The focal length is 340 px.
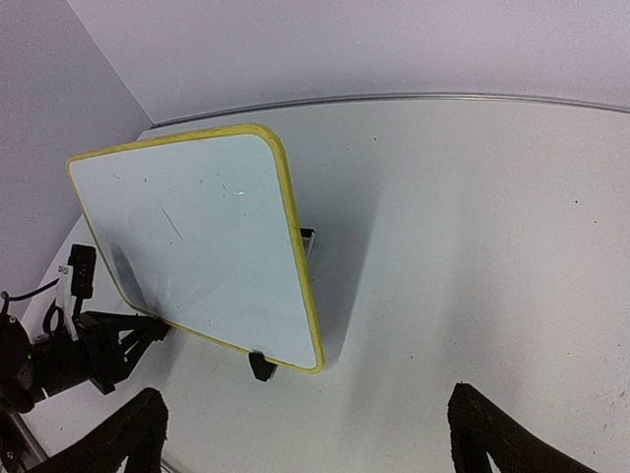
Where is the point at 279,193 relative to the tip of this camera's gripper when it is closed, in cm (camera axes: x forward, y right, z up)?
(10.9, -1.9, 7.8)

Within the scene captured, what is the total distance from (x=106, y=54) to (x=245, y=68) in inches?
15.88

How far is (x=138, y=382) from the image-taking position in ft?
1.19

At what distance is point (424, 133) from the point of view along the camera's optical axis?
440mm

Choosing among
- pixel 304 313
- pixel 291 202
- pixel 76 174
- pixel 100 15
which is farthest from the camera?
pixel 100 15

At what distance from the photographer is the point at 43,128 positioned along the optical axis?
572 mm

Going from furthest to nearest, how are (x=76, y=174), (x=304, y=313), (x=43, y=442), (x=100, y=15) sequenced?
1. (x=100, y=15)
2. (x=43, y=442)
3. (x=76, y=174)
4. (x=304, y=313)

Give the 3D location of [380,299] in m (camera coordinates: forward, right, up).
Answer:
(0.327, 0.072, -0.061)

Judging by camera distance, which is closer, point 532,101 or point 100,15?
point 532,101

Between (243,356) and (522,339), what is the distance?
27.5cm

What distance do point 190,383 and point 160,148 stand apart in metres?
0.26

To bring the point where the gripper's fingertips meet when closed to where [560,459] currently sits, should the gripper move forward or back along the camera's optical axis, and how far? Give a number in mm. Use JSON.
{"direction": "back", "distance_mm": 46}

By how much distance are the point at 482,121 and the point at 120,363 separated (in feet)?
1.78

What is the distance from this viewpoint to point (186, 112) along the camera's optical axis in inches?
30.33

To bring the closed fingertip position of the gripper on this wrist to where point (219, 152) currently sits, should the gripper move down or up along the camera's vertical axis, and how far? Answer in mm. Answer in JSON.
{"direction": "up", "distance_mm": 106}

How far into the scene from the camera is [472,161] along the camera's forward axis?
38.5cm

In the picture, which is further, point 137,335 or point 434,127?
point 434,127

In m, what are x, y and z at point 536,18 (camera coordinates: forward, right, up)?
(0.336, 0.327, 0.313)

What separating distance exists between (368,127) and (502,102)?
0.703 ft

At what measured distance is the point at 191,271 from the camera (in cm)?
28.8

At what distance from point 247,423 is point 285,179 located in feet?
0.79

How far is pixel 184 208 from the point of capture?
25.0 cm

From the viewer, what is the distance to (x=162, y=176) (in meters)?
0.24

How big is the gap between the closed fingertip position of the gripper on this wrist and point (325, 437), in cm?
21.3

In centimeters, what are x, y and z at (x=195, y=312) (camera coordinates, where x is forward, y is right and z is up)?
(32.1, -11.2, -7.5)

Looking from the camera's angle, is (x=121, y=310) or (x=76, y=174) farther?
(x=121, y=310)

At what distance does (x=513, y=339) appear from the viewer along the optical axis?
0.839ft
